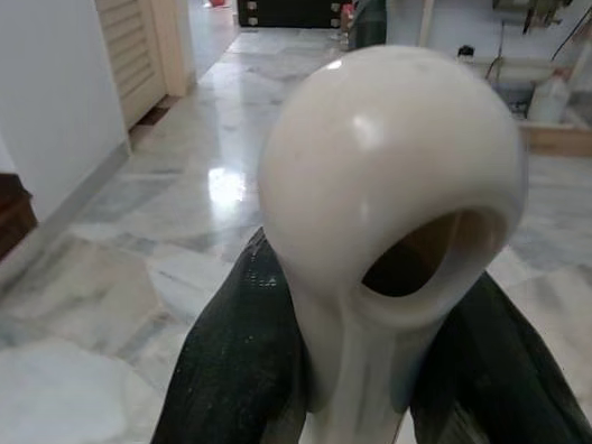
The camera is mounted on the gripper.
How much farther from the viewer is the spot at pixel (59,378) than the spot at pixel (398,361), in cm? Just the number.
92.3
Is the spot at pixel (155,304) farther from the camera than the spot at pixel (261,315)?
Yes.
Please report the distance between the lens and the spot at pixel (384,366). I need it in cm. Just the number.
6.7
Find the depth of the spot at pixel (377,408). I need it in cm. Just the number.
8.0
